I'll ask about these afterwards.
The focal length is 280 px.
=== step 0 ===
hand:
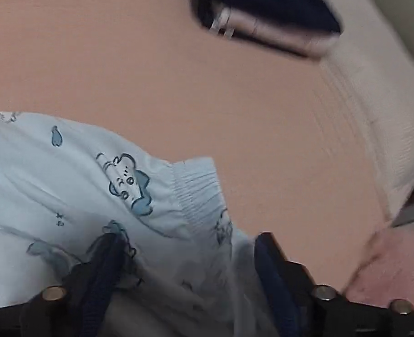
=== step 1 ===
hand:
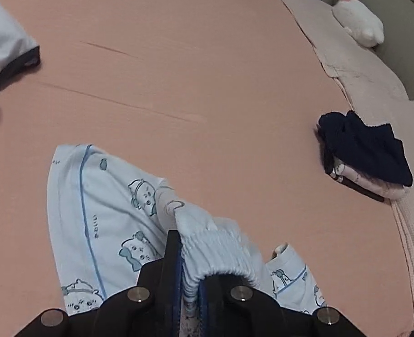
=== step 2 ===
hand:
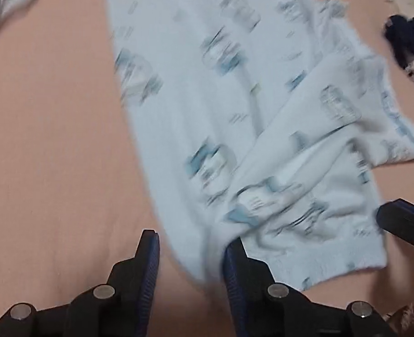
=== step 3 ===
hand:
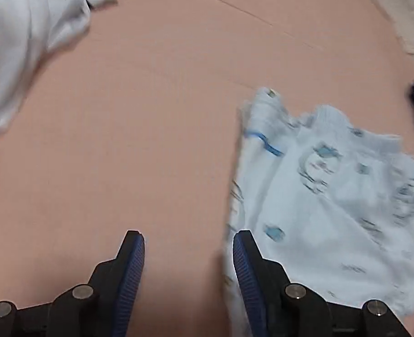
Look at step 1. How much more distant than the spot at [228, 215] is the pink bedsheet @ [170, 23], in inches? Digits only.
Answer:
6.4
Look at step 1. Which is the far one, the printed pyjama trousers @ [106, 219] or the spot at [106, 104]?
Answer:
spot at [106, 104]
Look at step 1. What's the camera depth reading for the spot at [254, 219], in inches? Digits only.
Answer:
12.3
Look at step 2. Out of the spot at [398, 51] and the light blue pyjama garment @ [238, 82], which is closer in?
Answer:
light blue pyjama garment @ [238, 82]
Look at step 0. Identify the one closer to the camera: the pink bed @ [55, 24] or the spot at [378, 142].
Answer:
pink bed @ [55, 24]
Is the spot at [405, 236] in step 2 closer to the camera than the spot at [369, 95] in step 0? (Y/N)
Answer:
Y
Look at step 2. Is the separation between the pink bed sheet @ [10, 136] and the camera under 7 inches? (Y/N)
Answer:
Y
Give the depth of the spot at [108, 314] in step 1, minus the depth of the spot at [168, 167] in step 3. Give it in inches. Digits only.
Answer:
-4.0
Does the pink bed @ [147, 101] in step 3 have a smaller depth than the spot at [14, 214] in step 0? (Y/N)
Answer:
N
